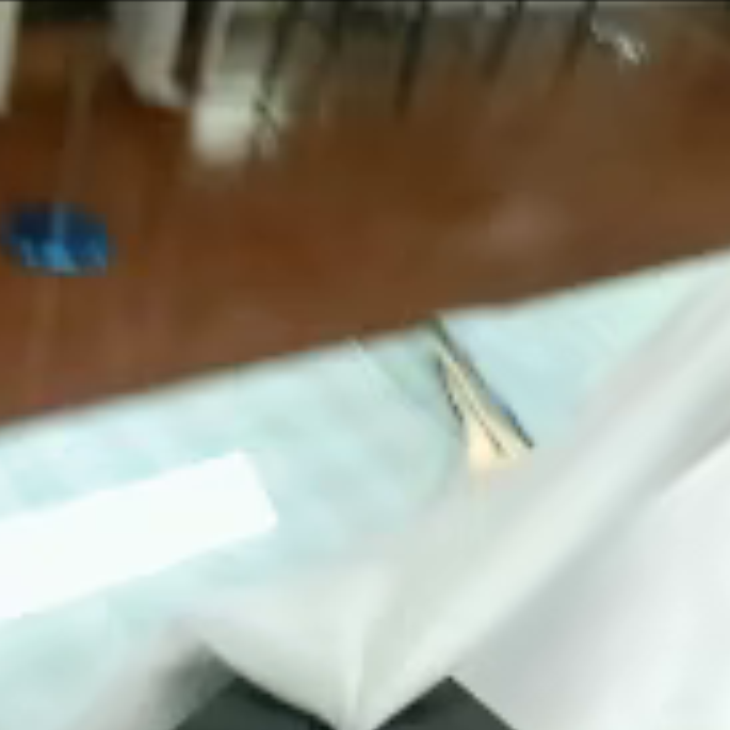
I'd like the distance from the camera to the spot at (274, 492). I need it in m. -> 1.000 m
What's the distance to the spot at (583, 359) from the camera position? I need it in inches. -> 47.2 in
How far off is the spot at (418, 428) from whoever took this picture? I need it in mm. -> 1109 mm
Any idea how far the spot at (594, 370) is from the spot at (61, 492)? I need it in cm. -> 51.2 cm
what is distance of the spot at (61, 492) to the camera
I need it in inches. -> 37.1 in
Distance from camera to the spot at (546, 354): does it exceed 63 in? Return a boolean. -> false
